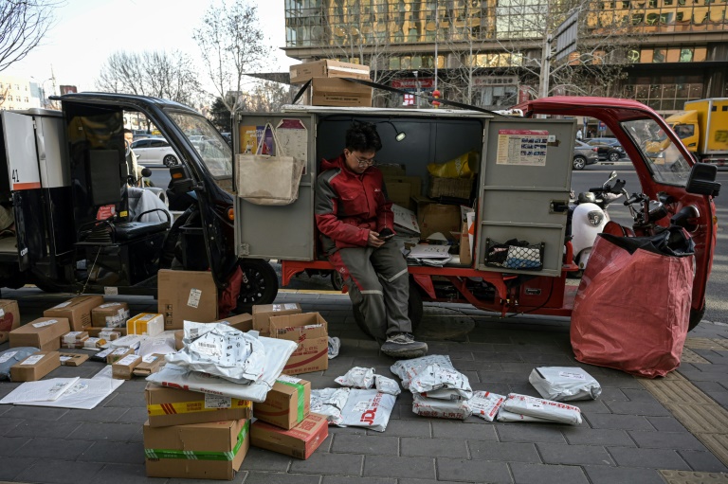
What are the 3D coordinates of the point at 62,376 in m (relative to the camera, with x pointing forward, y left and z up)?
(3.78, 2.22, -0.99)

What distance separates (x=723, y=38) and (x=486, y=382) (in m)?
43.3

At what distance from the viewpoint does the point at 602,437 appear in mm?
2982

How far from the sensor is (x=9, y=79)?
29656 mm

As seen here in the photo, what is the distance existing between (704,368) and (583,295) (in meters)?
1.03

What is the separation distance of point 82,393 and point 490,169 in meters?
3.36

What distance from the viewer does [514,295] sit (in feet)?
14.5

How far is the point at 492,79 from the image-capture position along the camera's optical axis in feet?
53.2

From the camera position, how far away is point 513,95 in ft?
70.1

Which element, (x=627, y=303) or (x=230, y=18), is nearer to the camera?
(x=627, y=303)

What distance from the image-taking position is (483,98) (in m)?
16.8

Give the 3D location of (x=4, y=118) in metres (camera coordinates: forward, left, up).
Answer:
(4.21, 2.95, 1.01)

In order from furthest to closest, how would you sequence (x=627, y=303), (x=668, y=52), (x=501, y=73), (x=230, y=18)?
(x=668, y=52)
(x=501, y=73)
(x=230, y=18)
(x=627, y=303)

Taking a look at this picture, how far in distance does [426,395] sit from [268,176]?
207 centimetres

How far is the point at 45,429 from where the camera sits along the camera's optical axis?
3027 mm

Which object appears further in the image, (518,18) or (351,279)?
(518,18)

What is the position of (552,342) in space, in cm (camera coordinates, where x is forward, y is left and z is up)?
(450, -165, -88)

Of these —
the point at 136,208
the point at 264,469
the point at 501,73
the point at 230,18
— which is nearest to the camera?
the point at 264,469

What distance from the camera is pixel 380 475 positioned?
259cm

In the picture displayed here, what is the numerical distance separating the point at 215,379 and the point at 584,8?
76.3ft

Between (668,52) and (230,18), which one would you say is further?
(668,52)

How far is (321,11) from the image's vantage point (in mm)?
31828

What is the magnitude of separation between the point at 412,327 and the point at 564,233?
151cm
